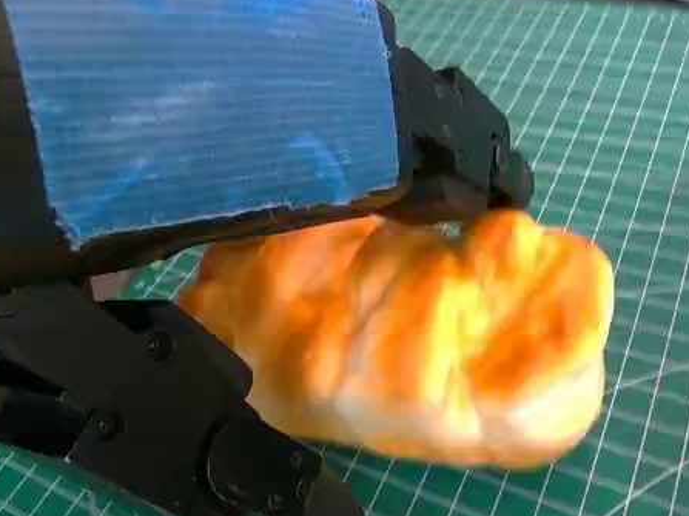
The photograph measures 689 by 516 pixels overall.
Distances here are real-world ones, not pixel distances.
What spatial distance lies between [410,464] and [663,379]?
69 mm

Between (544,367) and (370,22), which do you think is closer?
(370,22)

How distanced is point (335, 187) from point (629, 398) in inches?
4.36

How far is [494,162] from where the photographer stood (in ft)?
0.413

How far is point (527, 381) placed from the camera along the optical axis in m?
0.110

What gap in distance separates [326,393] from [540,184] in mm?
119

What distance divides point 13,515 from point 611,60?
256mm

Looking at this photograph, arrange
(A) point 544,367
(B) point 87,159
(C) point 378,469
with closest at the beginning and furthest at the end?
1. (B) point 87,159
2. (A) point 544,367
3. (C) point 378,469

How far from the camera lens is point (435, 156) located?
0.114m

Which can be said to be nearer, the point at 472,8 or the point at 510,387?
the point at 510,387

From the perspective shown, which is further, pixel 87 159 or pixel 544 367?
pixel 544 367

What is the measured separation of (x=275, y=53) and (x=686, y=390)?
13.3 cm

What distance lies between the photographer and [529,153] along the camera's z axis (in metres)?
0.214

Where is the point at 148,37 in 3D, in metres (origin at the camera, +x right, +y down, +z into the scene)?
(-0.019, -0.021, 0.061)

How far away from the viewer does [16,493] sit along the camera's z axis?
0.172 m

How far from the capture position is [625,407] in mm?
145

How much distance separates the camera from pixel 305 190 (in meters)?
0.075

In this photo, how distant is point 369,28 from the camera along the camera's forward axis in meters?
0.079

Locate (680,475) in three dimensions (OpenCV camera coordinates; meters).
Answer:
(0.078, 0.051, 0.132)

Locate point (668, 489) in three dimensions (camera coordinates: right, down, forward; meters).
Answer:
(0.075, 0.053, 0.130)

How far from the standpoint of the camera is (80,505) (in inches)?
6.48

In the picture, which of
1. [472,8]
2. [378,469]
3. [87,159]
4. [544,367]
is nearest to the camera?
[87,159]

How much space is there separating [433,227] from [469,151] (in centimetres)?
2.0
